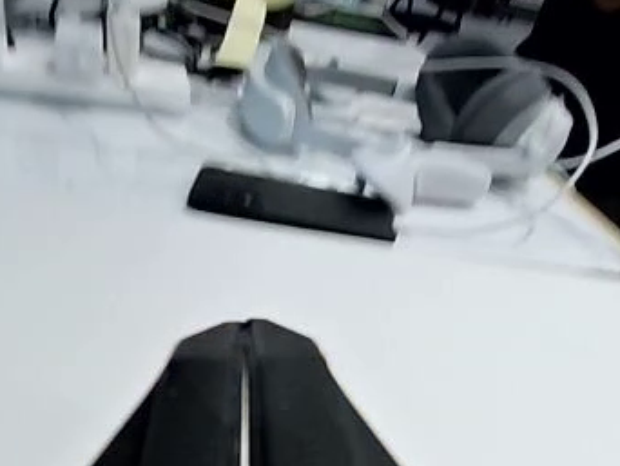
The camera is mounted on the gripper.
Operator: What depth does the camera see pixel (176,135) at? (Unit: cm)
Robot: 53.3 cm
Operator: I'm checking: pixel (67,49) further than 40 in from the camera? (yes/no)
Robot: No
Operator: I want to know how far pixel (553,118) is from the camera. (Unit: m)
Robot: 0.550 m
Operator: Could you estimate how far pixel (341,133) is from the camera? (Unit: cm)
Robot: 53.4 cm
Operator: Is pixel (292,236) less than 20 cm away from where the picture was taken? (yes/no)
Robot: No
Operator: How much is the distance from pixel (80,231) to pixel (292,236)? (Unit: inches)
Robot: 5.8 in
